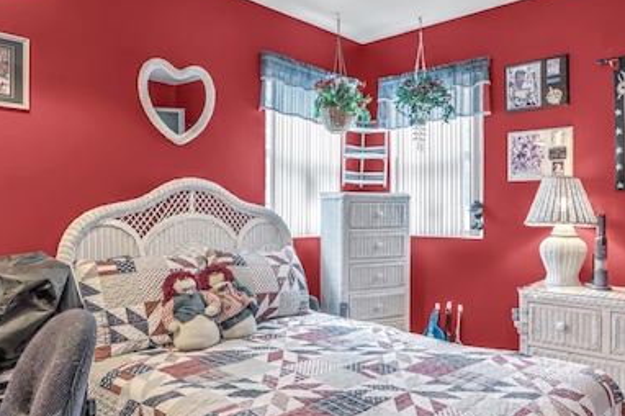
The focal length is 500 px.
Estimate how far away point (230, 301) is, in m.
2.451
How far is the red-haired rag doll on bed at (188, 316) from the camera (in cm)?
229.1
